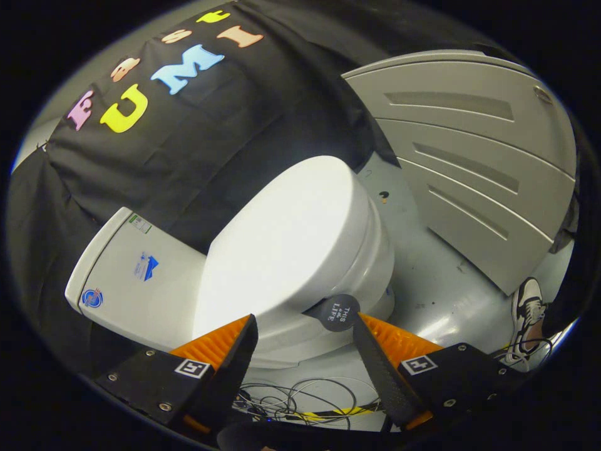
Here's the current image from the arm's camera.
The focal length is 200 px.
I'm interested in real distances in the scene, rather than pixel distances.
distance between the spot at pixel (213, 104) and the spot at pixel (413, 217): 101.7 cm
distance between the spot at pixel (278, 98) and the spot at pixel (405, 167): 77.8 cm
distance between the spot at pixel (398, 245) and the spot at pixel (394, 103): 46.1 cm
camera-to-spot at pixel (413, 217) distance: 57.4 cm
the spot at pixel (213, 104) distance to camera: 75.4 cm
depth to the spot at pixel (398, 245): 56.0 cm
